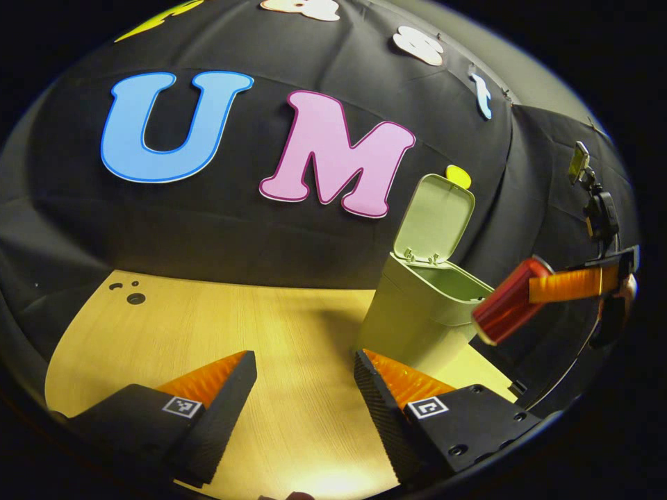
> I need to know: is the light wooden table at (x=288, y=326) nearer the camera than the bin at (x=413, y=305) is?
No.
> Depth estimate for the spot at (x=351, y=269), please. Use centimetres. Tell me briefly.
It's roughly 69.2 centimetres from the lens.
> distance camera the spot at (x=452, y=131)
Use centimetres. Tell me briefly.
The depth is 56.1 centimetres.
